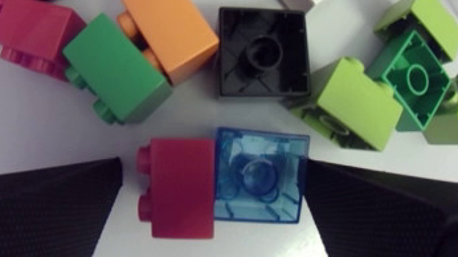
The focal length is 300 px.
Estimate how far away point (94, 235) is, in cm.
8.1
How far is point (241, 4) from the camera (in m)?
0.13
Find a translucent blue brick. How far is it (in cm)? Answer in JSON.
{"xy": [264, 174], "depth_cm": 9.5}
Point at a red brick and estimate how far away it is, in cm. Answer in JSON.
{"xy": [180, 187], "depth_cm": 8.6}
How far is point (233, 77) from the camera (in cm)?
10.8
